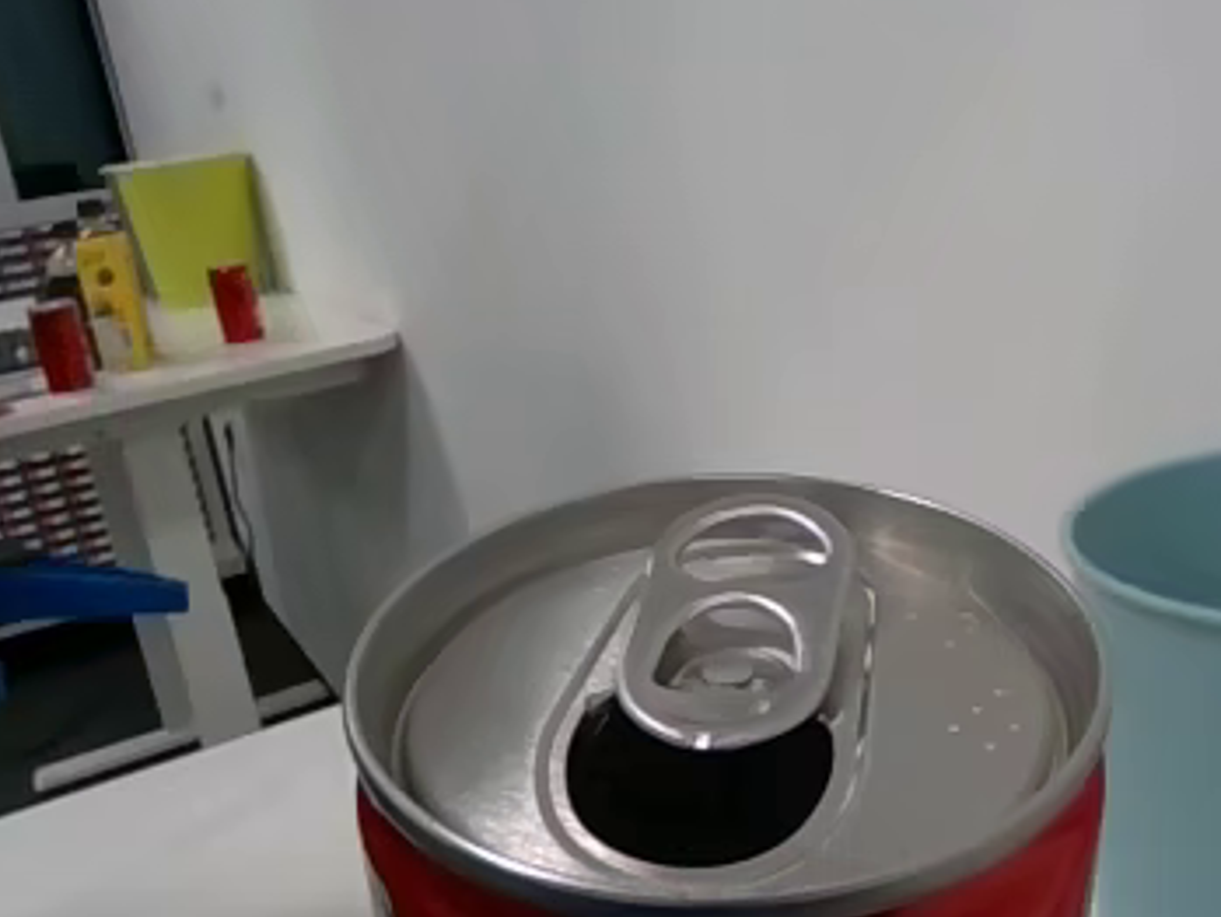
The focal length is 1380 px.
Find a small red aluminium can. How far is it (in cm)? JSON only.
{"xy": [57, 337], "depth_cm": 149.9}
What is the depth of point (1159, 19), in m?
0.554
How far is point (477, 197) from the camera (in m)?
1.306
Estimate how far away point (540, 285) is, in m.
1.233
